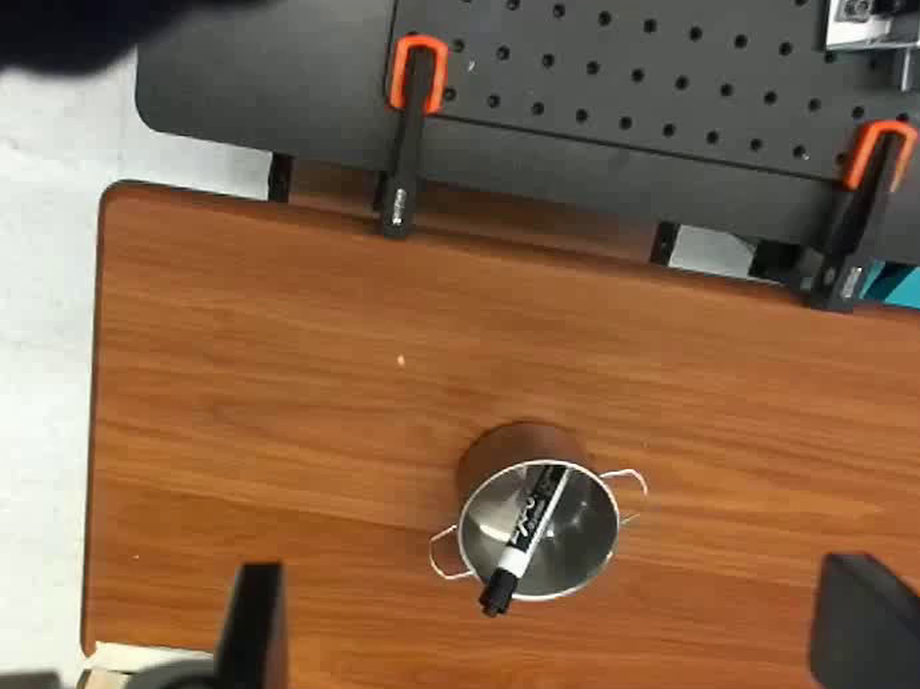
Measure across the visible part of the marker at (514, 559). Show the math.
True size ~ 10.6 cm
Opposite edges: (489, 616), (558, 465)
Size in the image = sqrt((558 - 489)**2 + (616 - 465)**2) = 166 px
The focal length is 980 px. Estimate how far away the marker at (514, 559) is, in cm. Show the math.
Depth = focal length * true size / size in the image = 980 * 10.6 / 166 = 62.6 cm
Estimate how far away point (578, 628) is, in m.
0.694
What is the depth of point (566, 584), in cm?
63.1
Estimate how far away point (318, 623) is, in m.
0.694
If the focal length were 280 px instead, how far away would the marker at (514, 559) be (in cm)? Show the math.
Depth = focal length * true size / size in the image = 280 * 10.6 / 166 = 17.9 cm
